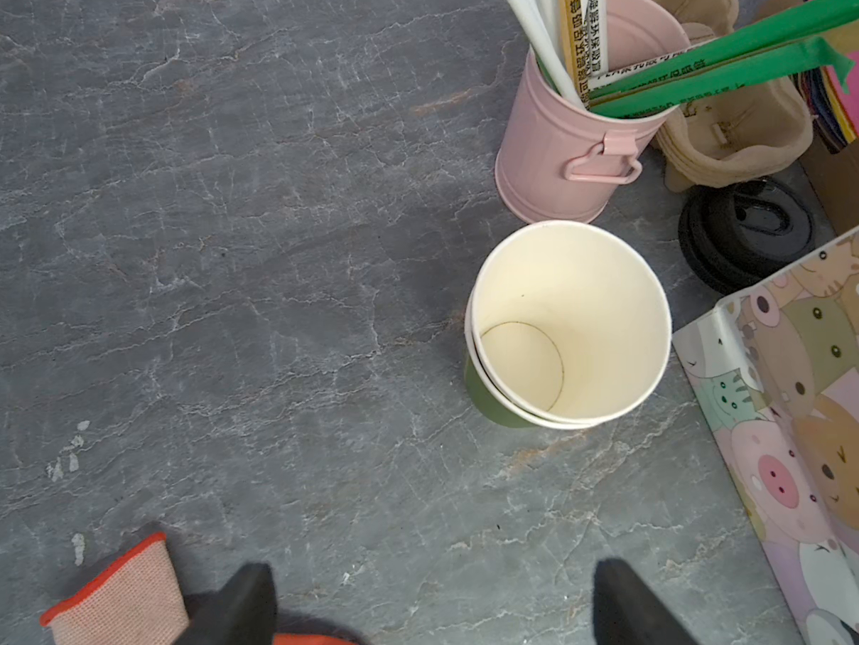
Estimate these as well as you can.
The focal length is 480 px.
> Sweeping your eyes left to right across the picture, which one do you see second, the paper cup at (568, 321) or the orange-and-white glove at (117, 608)?
the paper cup
> To tap the orange-and-white glove at (117, 608) on the edge nearest to the gripper, which edge should the gripper aim for, right or left as seen by the camera?
right
> For someone looking through this camera's viewfinder, is the paper cup at (568, 321) on their right or left?
right
> Of the left or right border of the picture, which does the pink bucket at (575, 143) sit nearer to?
right
